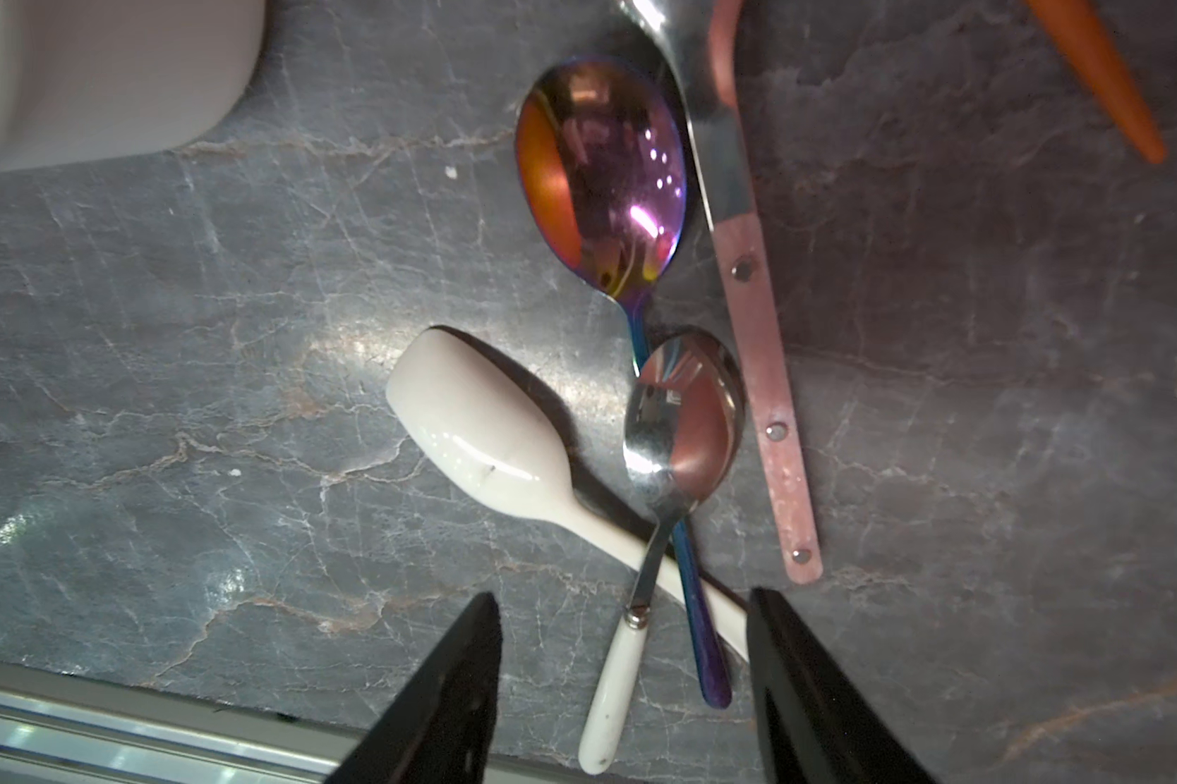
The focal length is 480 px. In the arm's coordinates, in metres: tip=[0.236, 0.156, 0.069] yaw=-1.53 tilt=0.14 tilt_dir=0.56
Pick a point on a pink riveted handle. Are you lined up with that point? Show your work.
Pink riveted handle: at (763, 347)
Going straight down, the gripper lands at: (639, 470)
Error right in the image ~ 0.033 m
Error up in the image ~ 0.039 m
Image right, in the arm's axes = (cos(yaw), sin(yaw)) = (cos(-1.53), sin(-1.53)) = (0.041, -0.999)
Image up, in the arm's axes = (-sin(yaw), cos(yaw)) = (0.999, 0.041)
Move = error right * image right + error up * image up = 0.033 * (0.041, -0.999) + 0.039 * (0.999, 0.041) = (0.040, -0.031) m
Target = tip + move = (0.236, 0.156) + (0.040, -0.031) = (0.276, 0.125) m
Length of the move = sqrt(0.040**2 + (-0.031)**2) = 0.051 m
Lined up (within 0.02 m)? 0.051 >= 0.02, so no
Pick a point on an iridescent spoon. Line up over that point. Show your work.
Iridescent spoon: at (601, 173)
Going straight down, the gripper lands at: (639, 470)
Error right in the image ~ -0.009 m
Error up in the image ~ 0.079 m
Image right, in the arm's axes = (cos(yaw), sin(yaw)) = (cos(-1.53), sin(-1.53)) = (0.041, -0.999)
Image up, in the arm's axes = (-sin(yaw), cos(yaw)) = (0.999, 0.041)
Move = error right * image right + error up * image up = -0.009 * (0.041, -0.999) + 0.079 * (0.999, 0.041) = (0.079, 0.012) m
Target = tip + move = (0.236, 0.156) + (0.079, 0.012) = (0.315, 0.168) m
Length of the move = sqrt(0.079**2 + 0.012**2) = 0.080 m
Lined up before moving (within 0.02 m)? 0.080 >= 0.02, so no
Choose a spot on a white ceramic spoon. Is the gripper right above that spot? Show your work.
White ceramic spoon: at (483, 435)
Going straight down, the gripper lands at: (639, 470)
Error right in the image ~ -0.044 m
Error up in the image ~ 0.014 m
Image right, in the arm's axes = (cos(yaw), sin(yaw)) = (cos(-1.53), sin(-1.53)) = (0.041, -0.999)
Image up, in the arm's axes = (-sin(yaw), cos(yaw)) = (0.999, 0.041)
Move = error right * image right + error up * image up = -0.044 * (0.041, -0.999) + 0.014 * (0.999, 0.041) = (0.012, 0.045) m
Target = tip + move = (0.236, 0.156) + (0.012, 0.045) = (0.248, 0.201) m
Length of the move = sqrt(0.012**2 + 0.045**2) = 0.047 m
Lined up (within 0.02 m)? 0.047 >= 0.02, so no
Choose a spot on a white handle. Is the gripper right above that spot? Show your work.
White handle: at (681, 420)
Going straight down, the gripper lands at: (639, 470)
Error right in the image ~ 0.012 m
Error up in the image ~ 0.016 m
Image right, in the arm's axes = (cos(yaw), sin(yaw)) = (cos(-1.53), sin(-1.53)) = (0.041, -0.999)
Image up, in the arm's axes = (-sin(yaw), cos(yaw)) = (0.999, 0.041)
Move = error right * image right + error up * image up = 0.012 * (0.041, -0.999) + 0.016 * (0.999, 0.041) = (0.016, -0.011) m
Target = tip + move = (0.236, 0.156) + (0.016, -0.011) = (0.252, 0.145) m
Length of the move = sqrt(0.016**2 + (-0.011)**2) = 0.019 m
Lined up (within 0.02 m)? 0.019 < 0.02, so yes
